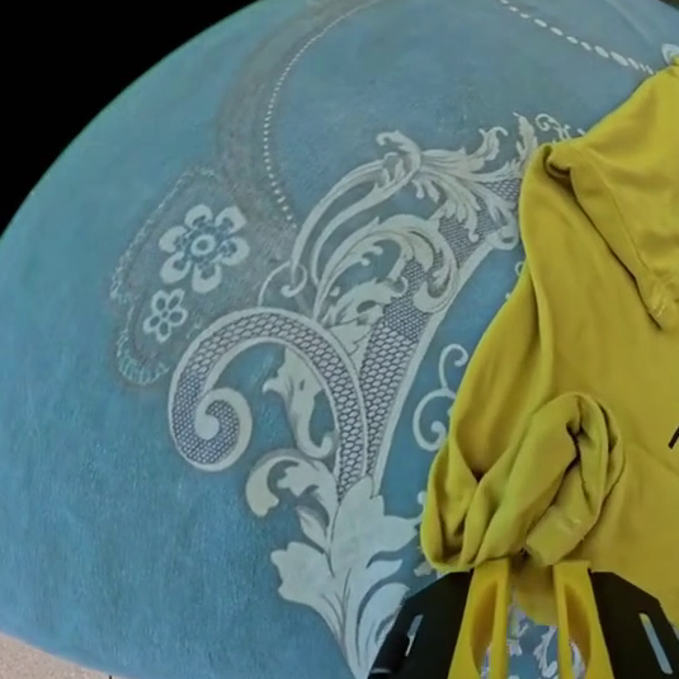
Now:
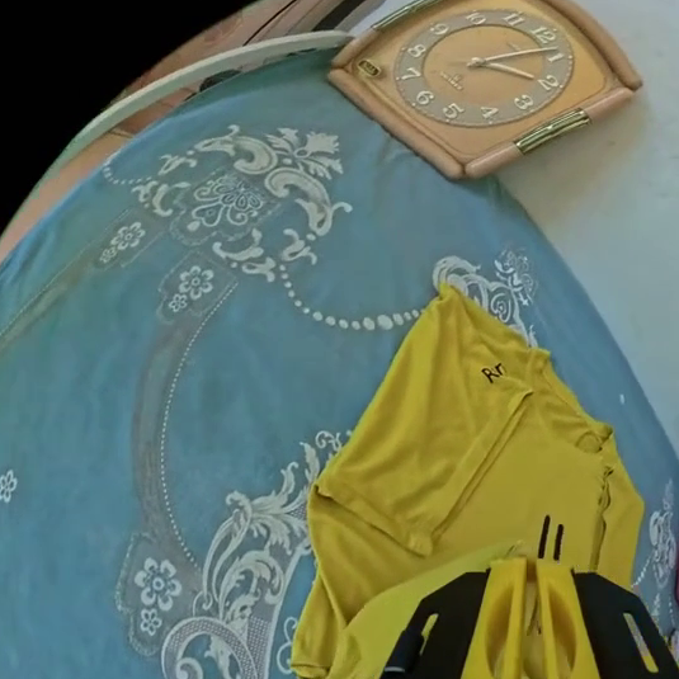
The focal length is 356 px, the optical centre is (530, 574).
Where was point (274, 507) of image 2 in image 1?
[460, 168]
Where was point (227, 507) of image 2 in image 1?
[377, 146]
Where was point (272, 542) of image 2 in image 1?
[446, 213]
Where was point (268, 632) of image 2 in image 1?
[407, 362]
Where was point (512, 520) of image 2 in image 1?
out of view
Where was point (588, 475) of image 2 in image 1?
out of view
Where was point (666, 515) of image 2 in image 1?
out of view
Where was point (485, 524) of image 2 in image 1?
out of view
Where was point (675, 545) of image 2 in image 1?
out of view
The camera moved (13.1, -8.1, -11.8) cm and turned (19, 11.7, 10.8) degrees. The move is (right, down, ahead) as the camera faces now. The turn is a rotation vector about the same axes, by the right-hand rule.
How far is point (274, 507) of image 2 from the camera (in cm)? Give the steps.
Match in image 1: (460, 168)
Lens distortion: too large to triangulate
Depth by eye ≈ 25.7 cm
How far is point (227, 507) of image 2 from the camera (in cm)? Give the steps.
Match in image 1: (377, 146)
Lens distortion: too large to triangulate
Depth by eye ≈ 22.4 cm
